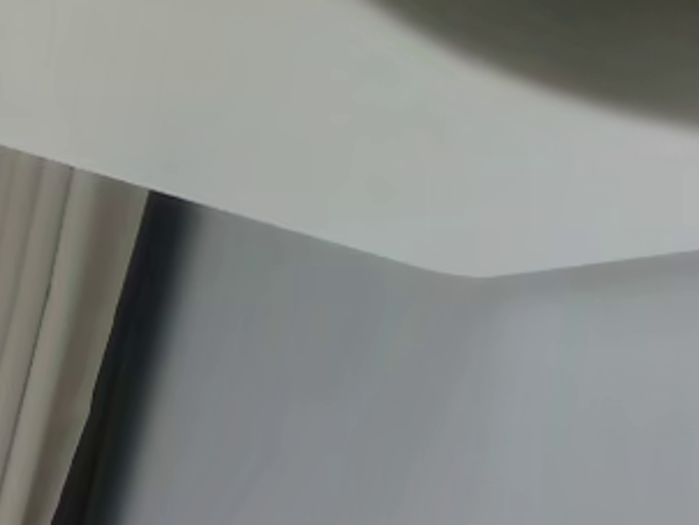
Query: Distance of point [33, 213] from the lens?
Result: Maybe 1232 millimeters.
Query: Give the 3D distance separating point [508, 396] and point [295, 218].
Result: Approximately 128 millimeters.
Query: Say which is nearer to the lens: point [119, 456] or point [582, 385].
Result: Point [582, 385].
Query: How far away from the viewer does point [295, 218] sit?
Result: 631 millimeters.
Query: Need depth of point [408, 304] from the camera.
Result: Roughly 766 millimeters.
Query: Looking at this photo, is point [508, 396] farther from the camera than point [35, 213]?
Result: No
